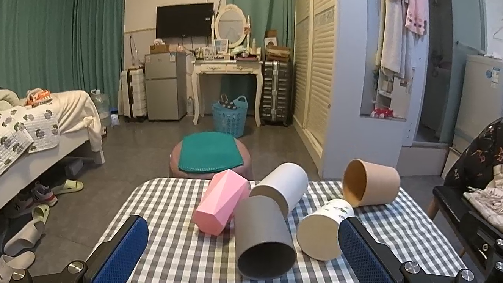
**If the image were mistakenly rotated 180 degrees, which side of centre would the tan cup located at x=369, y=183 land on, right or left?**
Left.

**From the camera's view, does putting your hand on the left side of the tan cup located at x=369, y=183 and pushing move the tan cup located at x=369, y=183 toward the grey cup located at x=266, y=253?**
No.

